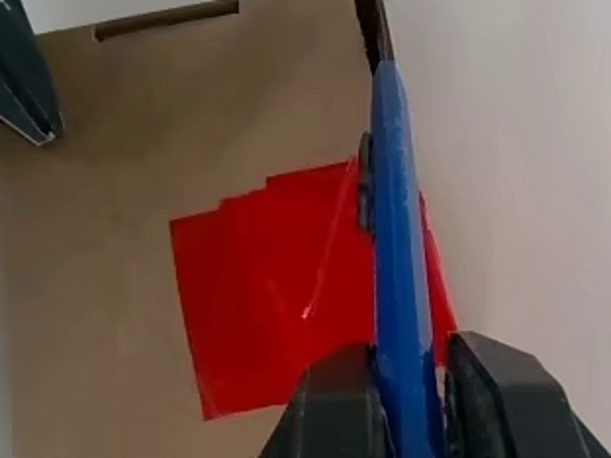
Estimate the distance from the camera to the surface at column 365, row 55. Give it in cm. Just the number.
16.1

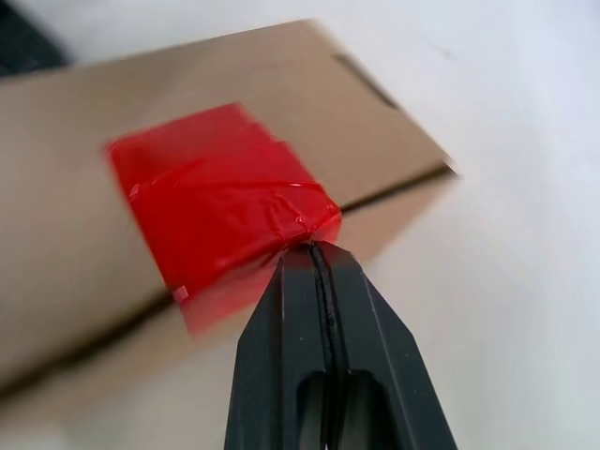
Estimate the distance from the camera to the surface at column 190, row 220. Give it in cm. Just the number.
8.8

